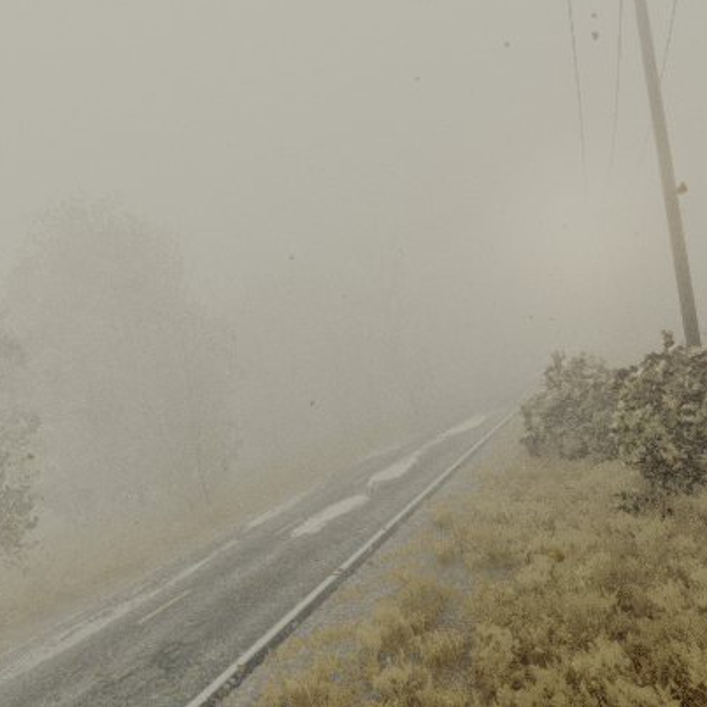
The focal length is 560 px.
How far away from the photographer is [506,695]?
592cm

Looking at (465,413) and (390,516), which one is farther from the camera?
(465,413)

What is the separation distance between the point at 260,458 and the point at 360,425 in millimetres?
9451

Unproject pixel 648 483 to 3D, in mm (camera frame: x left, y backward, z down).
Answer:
(-5331, -10570, 2376)

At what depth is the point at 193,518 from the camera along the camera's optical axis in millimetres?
22182

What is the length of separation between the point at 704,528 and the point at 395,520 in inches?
273

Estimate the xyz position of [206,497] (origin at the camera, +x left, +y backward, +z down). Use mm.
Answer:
(6708, -25092, 6523)

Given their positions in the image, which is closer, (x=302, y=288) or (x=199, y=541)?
(x=199, y=541)

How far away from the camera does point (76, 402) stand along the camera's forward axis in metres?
32.6

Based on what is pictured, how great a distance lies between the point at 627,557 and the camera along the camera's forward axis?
7.62 metres

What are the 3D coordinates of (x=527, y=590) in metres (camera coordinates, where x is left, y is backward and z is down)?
(-2.47, -8.27, 3.41)

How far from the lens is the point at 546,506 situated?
36.3 feet

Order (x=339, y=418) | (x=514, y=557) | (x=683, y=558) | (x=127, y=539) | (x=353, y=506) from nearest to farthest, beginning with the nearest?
(x=683, y=558), (x=514, y=557), (x=353, y=506), (x=127, y=539), (x=339, y=418)

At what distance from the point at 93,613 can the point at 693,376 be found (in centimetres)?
1361

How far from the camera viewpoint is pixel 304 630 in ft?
30.0

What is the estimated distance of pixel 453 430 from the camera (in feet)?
90.1

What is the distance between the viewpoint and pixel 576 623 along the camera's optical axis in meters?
6.70

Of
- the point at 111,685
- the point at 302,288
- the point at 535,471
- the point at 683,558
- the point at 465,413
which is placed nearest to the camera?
the point at 683,558

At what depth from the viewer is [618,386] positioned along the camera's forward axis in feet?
34.0

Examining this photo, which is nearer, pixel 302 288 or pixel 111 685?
pixel 111 685

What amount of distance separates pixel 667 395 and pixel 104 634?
11.4 m
